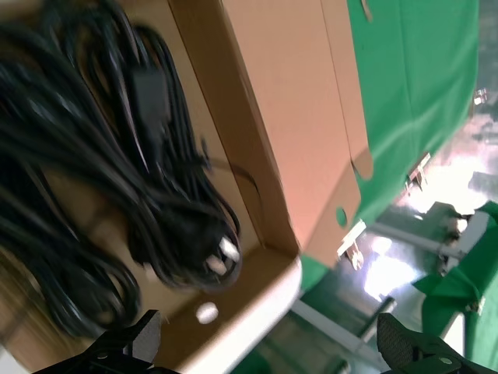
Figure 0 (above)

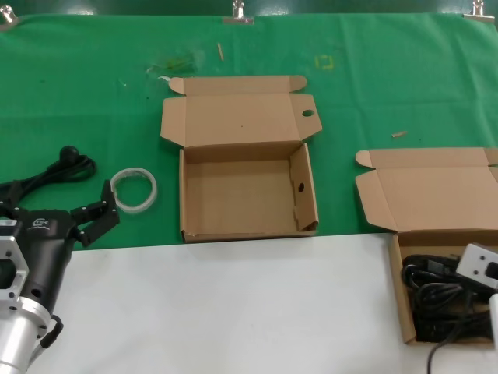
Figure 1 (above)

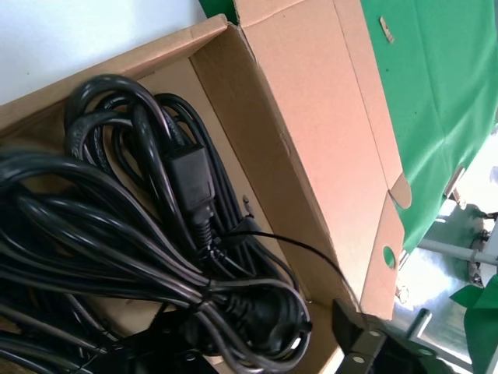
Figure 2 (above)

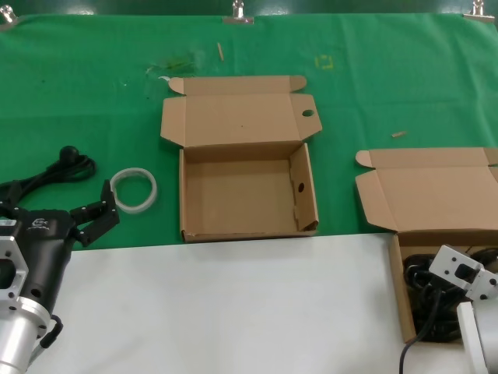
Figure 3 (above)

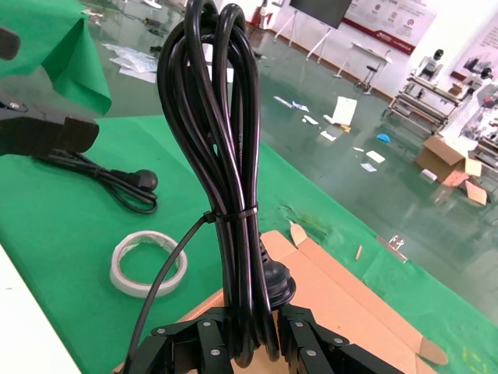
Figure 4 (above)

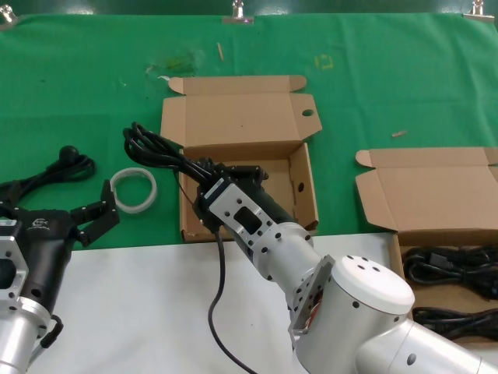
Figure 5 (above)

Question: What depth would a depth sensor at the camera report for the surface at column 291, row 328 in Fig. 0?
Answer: 179.1 cm

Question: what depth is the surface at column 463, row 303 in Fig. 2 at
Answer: 120.3 cm

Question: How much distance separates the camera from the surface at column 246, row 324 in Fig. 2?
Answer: 13.5 cm

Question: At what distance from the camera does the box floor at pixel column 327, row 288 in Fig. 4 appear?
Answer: 46.4 cm

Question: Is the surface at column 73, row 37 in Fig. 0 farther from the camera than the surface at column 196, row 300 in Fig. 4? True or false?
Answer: false

